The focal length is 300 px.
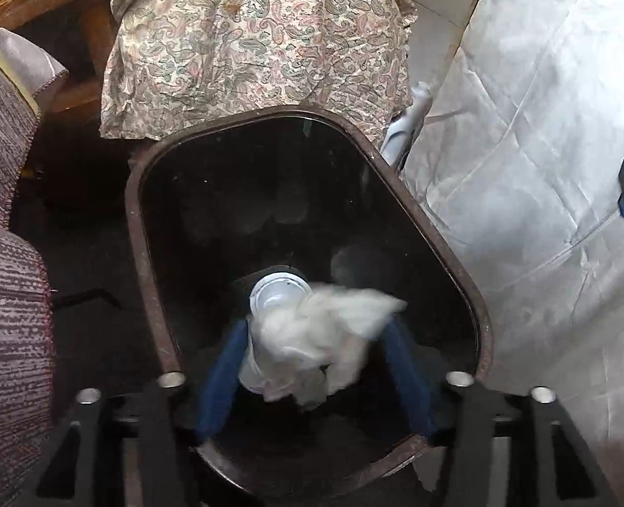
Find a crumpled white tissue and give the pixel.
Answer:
(320, 337)

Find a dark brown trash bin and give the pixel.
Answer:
(144, 230)

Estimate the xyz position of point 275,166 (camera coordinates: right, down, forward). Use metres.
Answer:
(-0.040, -0.094, 0.316)

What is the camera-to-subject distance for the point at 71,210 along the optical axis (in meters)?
0.610

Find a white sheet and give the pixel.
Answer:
(560, 161)

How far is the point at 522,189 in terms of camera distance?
0.278m

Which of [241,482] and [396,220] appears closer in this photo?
[241,482]

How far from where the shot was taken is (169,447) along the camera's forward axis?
0.167ft

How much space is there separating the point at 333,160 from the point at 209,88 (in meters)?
0.326

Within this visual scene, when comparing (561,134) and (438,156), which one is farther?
(438,156)

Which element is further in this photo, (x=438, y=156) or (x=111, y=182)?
(x=111, y=182)

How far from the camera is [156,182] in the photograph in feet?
0.749

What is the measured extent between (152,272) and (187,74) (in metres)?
0.401

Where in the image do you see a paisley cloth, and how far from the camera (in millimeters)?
(257, 14), 361 millimeters

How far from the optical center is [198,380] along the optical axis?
78 millimetres

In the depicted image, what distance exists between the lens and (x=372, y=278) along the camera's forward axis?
32.1cm

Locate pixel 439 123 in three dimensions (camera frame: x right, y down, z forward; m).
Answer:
(0.203, -0.206, 0.417)

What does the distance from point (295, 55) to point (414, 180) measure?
0.309 meters

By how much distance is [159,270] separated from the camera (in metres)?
0.189

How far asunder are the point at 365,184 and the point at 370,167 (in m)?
0.020

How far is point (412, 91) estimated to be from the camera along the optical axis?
628 millimetres

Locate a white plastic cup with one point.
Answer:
(279,291)
